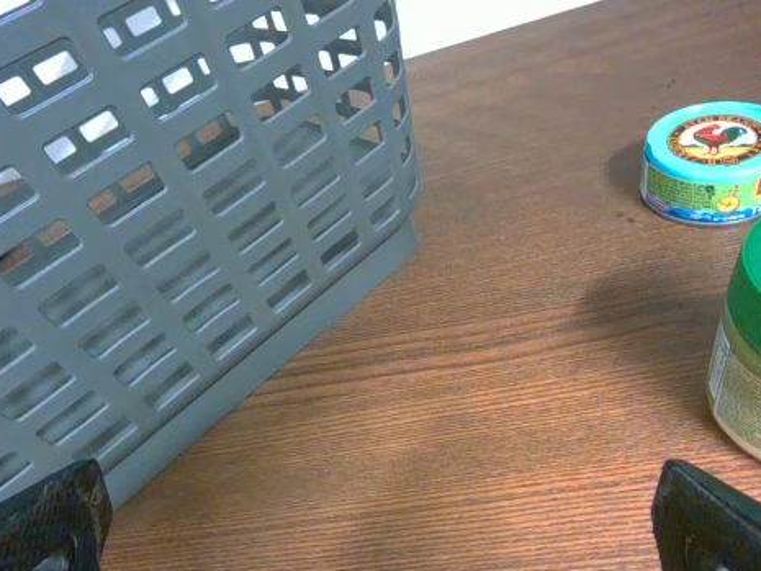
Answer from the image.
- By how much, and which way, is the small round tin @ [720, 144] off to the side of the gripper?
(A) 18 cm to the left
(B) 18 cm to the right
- B
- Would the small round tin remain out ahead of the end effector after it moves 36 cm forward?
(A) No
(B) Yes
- A
